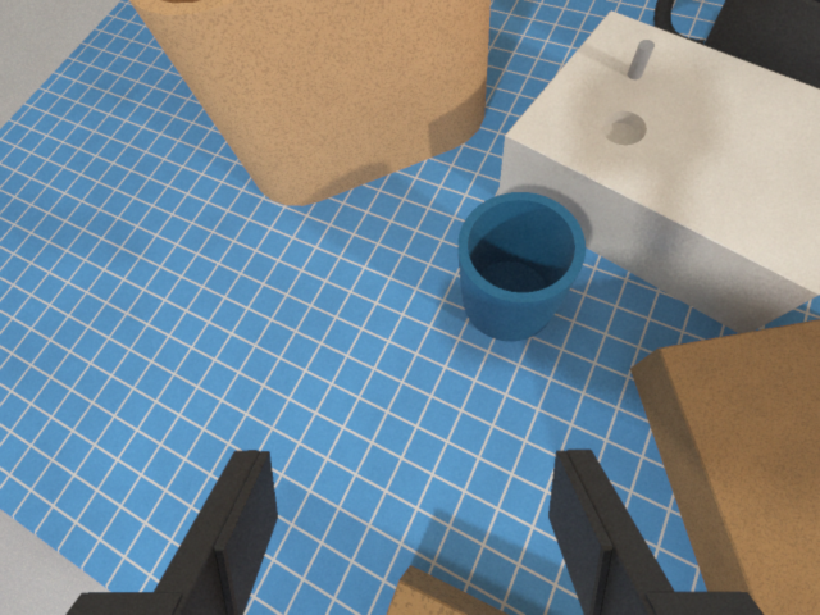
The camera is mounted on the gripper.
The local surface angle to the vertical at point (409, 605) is 90°.
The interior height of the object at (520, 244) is 6cm.
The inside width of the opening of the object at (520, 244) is 5cm.
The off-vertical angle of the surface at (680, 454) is 0°.
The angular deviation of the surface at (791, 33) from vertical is 1°.
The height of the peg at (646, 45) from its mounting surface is 2cm.
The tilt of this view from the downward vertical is 22°.
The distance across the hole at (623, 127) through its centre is 2cm.
